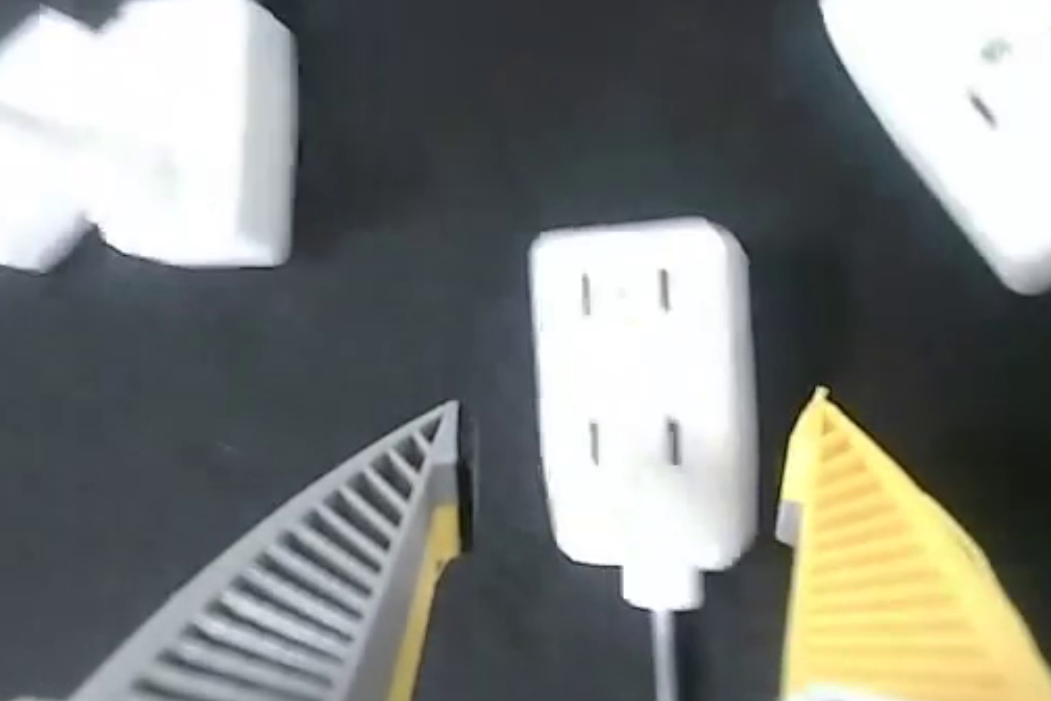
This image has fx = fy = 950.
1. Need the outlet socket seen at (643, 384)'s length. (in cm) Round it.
Probably 7 centimeters.
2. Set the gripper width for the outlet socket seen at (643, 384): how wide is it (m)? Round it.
Approximately 0.03 meters.
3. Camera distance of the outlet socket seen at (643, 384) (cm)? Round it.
Approximately 13 centimeters.
